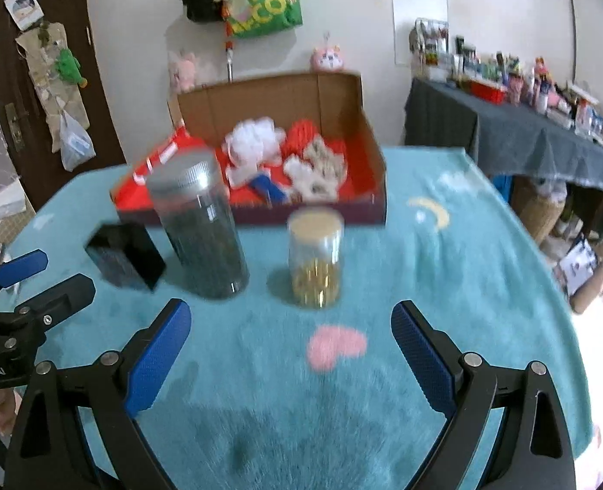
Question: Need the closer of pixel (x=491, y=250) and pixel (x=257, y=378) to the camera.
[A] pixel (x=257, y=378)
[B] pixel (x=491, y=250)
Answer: A

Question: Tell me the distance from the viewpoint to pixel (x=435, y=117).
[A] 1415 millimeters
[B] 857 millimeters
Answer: B

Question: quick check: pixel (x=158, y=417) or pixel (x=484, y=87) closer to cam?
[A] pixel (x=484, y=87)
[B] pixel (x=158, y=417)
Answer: B

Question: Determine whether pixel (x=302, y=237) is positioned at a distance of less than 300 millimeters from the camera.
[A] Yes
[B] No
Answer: A

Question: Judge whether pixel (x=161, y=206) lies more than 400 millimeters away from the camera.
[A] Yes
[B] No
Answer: B

